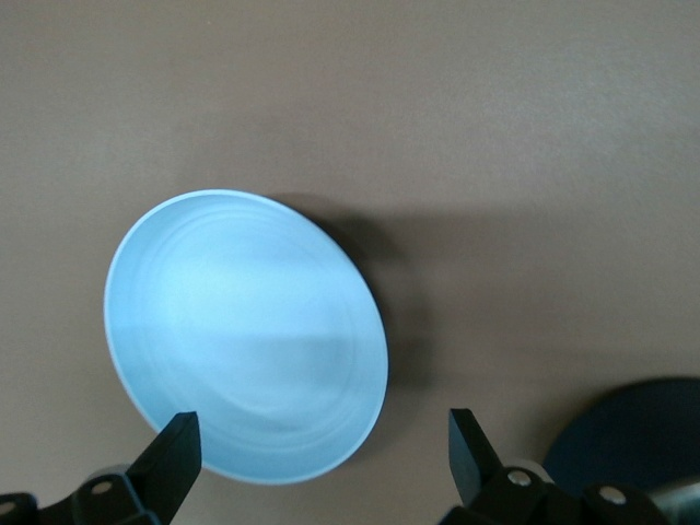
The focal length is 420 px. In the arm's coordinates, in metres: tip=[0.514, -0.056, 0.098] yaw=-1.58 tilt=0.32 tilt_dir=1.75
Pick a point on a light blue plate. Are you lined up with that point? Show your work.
Light blue plate: pixel (246, 334)
Spot straight below the gripper: (381, 337)
Error right in the image ≈ -0.097 m
Error up in the image ≈ -0.010 m
Image right, in the arm's axes = (cos(yaw), sin(yaw)) = (cos(-1.58), sin(-1.58)) = (-0.009, -1.000)
Image up, in the arm's axes = (-sin(yaw), cos(yaw)) = (1.000, -0.009)
Move = error right × image right + error up × image up = -0.097 × (-0.009, -1.000) + (-0.010) × (1.000, -0.009) = (-0.009, 0.097) m
Target = tip + move = (0.514, -0.056) + (-0.009, 0.097) = (0.505, 0.041) m
Length of the move = √((-0.009)² + 0.097²) = 0.097 m
Lined up (within 0.02 m)? 0.097 ≥ 0.02, so no
